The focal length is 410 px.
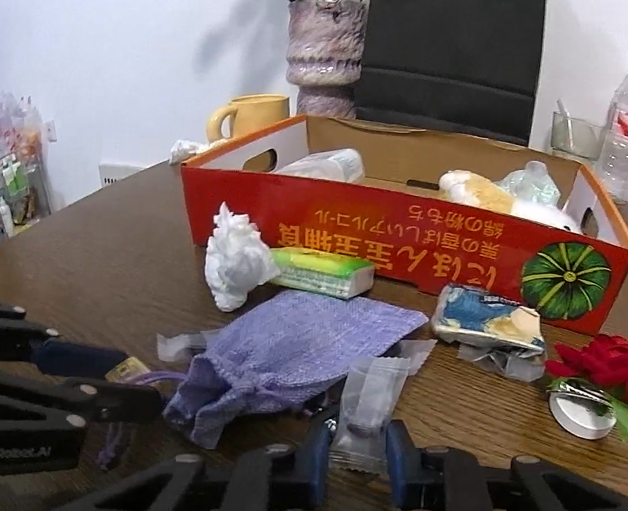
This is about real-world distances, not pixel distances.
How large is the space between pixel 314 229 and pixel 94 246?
0.23 m

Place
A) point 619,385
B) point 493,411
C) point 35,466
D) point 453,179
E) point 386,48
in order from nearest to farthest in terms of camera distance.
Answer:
point 35,466, point 619,385, point 493,411, point 453,179, point 386,48

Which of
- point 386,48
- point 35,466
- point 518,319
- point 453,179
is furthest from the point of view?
point 386,48

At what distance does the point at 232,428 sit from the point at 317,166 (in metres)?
0.26

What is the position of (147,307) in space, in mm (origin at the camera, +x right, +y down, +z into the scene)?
(-118, 33, 278)

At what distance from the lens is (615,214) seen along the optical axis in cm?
25.2

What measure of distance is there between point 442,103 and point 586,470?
515 millimetres

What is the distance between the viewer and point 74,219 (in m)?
0.44

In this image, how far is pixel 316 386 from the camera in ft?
0.60

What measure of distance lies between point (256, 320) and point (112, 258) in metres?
0.20

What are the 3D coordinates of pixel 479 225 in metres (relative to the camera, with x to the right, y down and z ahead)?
(0.100, -0.020, 0.241)

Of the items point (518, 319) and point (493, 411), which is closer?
point (493, 411)

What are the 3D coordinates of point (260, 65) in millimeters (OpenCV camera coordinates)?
(-120, -406, 823)

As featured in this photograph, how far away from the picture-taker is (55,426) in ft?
0.36

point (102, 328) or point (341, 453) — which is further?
point (102, 328)

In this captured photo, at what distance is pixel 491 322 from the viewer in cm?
22.4

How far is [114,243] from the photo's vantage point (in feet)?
1.22

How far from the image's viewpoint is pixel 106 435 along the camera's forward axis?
177mm

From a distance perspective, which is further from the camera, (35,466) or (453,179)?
(453,179)

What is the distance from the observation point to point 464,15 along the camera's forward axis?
0.48 metres

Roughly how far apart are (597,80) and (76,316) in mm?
719

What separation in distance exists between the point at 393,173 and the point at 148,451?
403mm

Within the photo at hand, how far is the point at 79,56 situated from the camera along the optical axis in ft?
3.74
